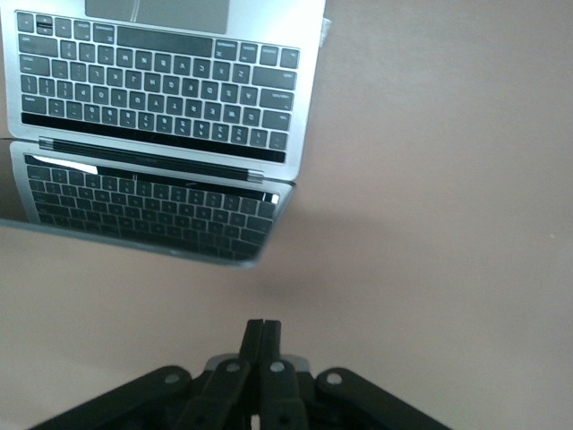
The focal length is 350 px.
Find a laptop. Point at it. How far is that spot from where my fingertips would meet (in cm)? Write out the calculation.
Where the fingertips would meet: at (265, 342), depth ~ 16.4 cm
Laptop: at (166, 105), depth ~ 33.2 cm
Forward = object depth - fingertip depth = 33.2 - 16.4 = 16.8 cm
Right of the fingertips ~ -10.7 cm
Down from the fingertips ~ -16.7 cm
Total distance = sqrt(forward**2 + right**2 + down**2) = sqrt(16.8**2 + (-10.7)**2 + (-16.7)**2) = 26.0 cm
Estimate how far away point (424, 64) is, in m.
0.31
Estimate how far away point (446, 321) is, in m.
0.36
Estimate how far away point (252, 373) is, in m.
0.12
